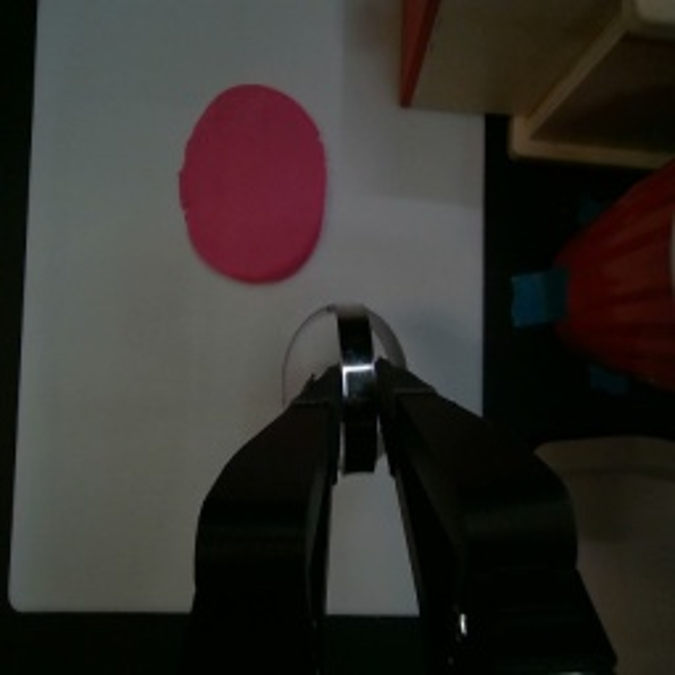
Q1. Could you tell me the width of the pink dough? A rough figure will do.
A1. 85 mm

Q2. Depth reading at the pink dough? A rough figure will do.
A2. 240 mm

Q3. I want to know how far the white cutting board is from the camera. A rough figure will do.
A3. 237 mm

